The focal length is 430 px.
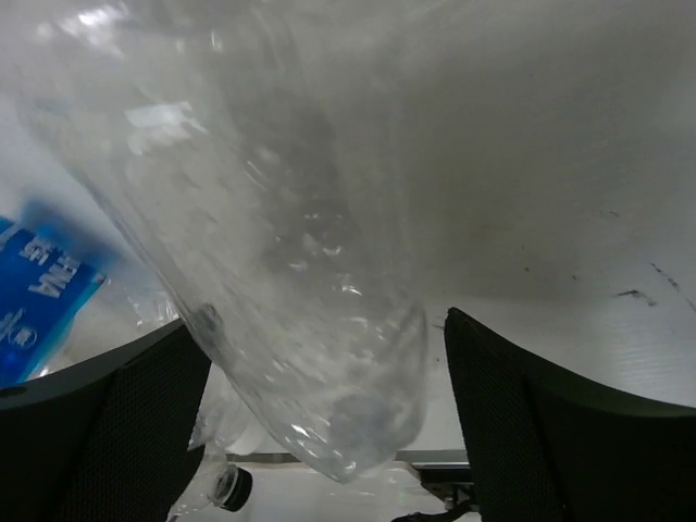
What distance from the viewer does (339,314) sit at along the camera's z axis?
17.1cm

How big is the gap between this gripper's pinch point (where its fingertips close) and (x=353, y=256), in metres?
0.022

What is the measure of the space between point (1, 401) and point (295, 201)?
0.288ft

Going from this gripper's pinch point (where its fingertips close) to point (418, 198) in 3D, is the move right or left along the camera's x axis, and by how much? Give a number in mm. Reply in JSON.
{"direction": "right", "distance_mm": 27}

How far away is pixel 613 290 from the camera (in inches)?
5.61

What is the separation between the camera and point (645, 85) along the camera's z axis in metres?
0.094

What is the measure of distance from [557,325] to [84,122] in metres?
0.177

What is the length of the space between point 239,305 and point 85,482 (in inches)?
3.88

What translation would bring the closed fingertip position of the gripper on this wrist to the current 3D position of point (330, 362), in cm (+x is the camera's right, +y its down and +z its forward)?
(-0.2, 2.6, 4.0)

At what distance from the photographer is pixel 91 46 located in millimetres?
111

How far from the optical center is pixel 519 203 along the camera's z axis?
0.406 ft

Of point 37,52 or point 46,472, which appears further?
point 37,52

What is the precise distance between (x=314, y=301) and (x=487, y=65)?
10.3cm

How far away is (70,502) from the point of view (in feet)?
0.243

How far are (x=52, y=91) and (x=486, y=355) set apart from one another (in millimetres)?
143

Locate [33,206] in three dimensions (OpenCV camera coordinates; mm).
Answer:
(-125, -24, 167)

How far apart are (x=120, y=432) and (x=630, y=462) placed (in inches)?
3.55

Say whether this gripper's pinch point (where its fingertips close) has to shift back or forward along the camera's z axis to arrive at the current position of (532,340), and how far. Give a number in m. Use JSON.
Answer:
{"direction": "forward", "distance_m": 0.022}

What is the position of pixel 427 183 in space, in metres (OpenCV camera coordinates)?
(0.023, -0.025, 0.124)

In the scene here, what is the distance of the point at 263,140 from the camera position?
0.399 ft

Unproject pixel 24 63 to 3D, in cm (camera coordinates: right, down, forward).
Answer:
(-9.2, -5.8, 11.9)

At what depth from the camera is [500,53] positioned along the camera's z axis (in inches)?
3.73

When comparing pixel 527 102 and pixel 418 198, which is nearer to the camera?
pixel 527 102

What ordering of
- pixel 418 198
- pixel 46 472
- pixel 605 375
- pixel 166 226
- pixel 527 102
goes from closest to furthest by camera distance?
1. pixel 46 472
2. pixel 527 102
3. pixel 418 198
4. pixel 166 226
5. pixel 605 375

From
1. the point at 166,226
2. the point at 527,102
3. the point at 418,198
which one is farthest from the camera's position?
the point at 166,226

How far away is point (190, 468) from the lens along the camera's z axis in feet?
0.997

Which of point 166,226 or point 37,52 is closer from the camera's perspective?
point 37,52
